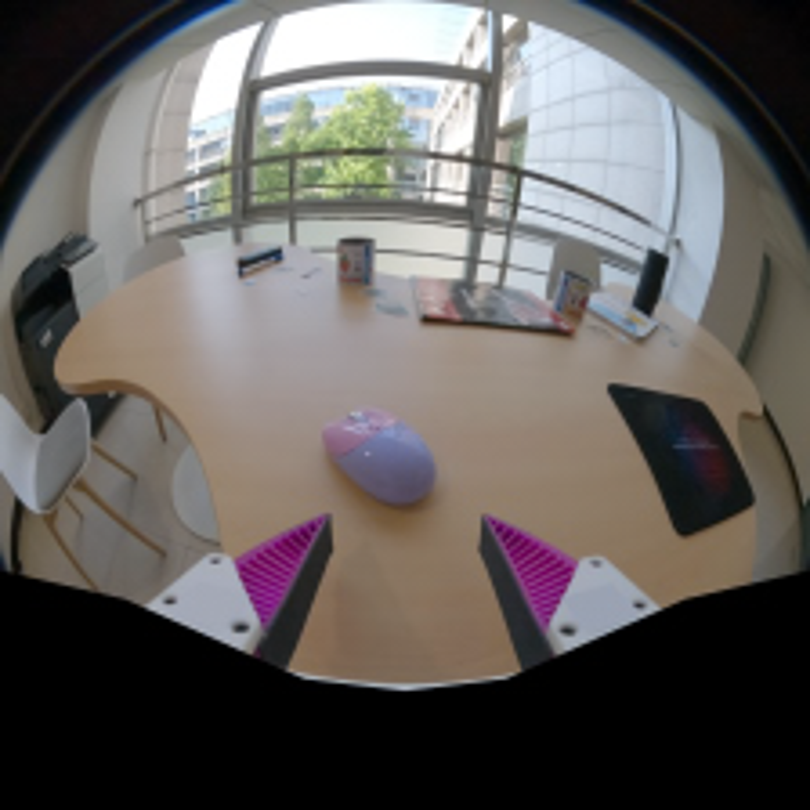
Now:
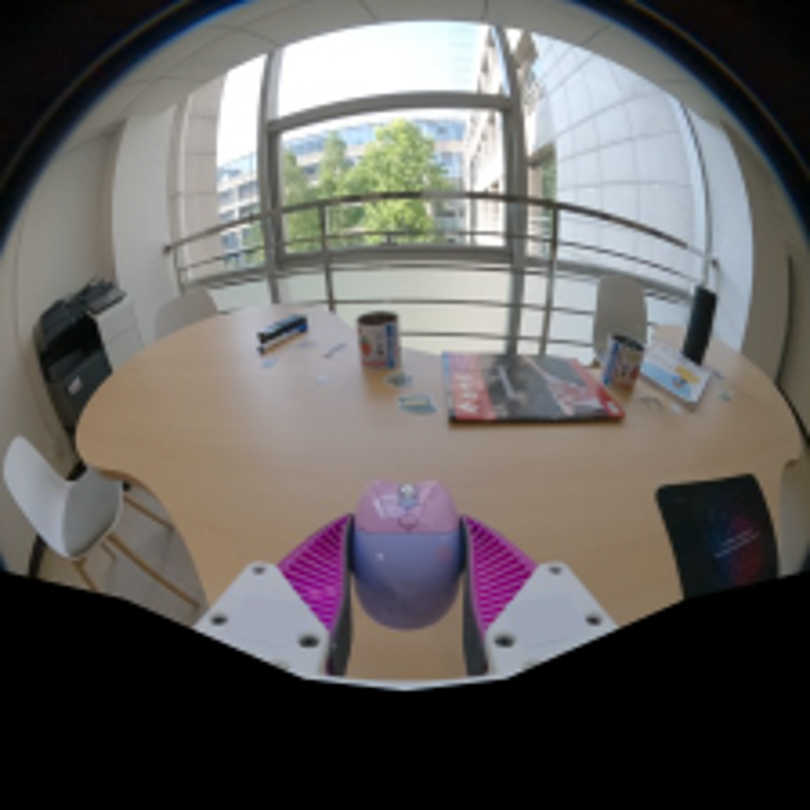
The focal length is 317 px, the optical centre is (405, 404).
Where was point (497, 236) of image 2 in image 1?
[458, 196]
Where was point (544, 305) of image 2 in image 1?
[500, 262]
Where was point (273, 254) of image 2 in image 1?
[239, 204]
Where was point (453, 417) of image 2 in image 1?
[425, 317]
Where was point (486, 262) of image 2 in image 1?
[446, 218]
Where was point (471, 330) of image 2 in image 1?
hidden
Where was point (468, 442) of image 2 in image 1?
[438, 335]
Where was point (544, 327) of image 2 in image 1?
[498, 282]
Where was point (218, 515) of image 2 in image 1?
[212, 391]
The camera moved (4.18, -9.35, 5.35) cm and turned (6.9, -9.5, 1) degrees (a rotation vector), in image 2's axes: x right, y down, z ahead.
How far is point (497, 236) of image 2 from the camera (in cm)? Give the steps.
Same point in image 1: (458, 196)
Lens distortion: too large to triangulate
Depth by eye ≈ 157.1 cm
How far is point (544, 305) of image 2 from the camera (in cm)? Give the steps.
Same point in image 1: (500, 262)
Lens distortion: too large to triangulate
Depth by eye ≈ 166.5 cm
